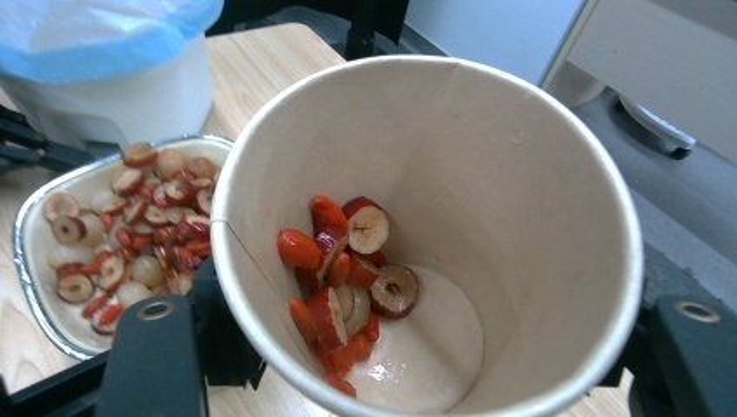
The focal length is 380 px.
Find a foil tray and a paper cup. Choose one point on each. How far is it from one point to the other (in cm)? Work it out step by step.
Foil tray: at (26, 268), depth ≈ 19.7 cm
Paper cup: at (522, 200), depth ≈ 10.2 cm
Difference across the image ≈ 22.3 cm
Depth difference = 19.7 - 10.2 = 9.5 cm
Distance = sqrt(difference across the image^2 + depth difference^2) = sqrt(22.3^2 + 9.5^2) = 24.2 cm
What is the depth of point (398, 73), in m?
0.096
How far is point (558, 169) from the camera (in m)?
0.088
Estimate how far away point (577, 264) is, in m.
0.081
